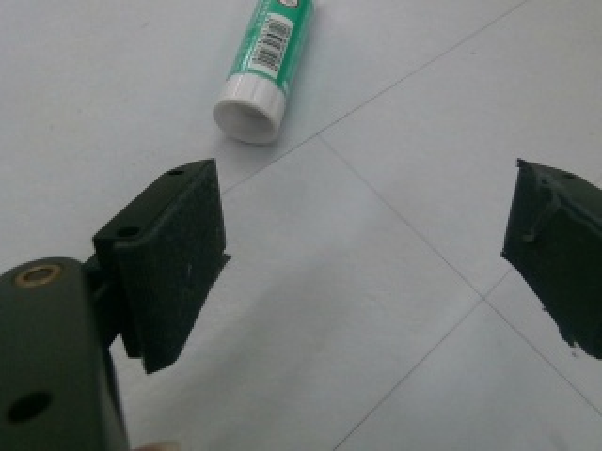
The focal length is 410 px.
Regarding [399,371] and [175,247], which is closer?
[175,247]

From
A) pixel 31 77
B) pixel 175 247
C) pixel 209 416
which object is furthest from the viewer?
pixel 31 77

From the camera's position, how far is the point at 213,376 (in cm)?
12.8

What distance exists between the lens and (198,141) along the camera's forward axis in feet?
0.553

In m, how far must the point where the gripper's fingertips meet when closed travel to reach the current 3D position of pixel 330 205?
0.049

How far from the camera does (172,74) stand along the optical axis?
0.185 meters

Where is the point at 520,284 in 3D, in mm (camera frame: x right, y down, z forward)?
(80, 22, 141)

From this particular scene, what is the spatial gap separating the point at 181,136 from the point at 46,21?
9.5 cm

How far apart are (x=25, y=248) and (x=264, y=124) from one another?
0.092 m

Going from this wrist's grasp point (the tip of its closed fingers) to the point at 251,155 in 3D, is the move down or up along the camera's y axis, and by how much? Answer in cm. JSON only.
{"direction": "up", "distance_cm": 2.4}

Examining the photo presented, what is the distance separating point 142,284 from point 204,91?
0.125m

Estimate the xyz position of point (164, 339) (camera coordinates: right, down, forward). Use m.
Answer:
(-0.027, 0.023, 0.083)

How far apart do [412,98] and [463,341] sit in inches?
4.24

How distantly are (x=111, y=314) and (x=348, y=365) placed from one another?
0.251ft

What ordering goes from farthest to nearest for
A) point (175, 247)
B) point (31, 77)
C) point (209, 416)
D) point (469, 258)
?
point (31, 77) > point (469, 258) > point (209, 416) > point (175, 247)

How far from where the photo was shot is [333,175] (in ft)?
0.531

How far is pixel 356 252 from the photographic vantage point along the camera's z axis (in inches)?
5.78

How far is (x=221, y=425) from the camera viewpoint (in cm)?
12.2

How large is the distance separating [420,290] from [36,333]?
112 millimetres

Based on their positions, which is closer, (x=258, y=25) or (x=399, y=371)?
(x=399, y=371)

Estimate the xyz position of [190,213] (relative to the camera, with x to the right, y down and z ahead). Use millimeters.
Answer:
(-24, -3, 93)

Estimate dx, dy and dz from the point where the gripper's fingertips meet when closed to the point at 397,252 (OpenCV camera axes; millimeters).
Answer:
(21, 15, 40)

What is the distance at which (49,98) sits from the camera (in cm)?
17.8

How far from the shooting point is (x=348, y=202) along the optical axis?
0.156m

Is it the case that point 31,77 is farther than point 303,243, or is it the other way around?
point 31,77

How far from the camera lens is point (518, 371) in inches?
5.02

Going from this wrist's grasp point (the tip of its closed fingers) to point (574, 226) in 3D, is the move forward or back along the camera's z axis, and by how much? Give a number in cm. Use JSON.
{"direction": "back", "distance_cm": 3.0}
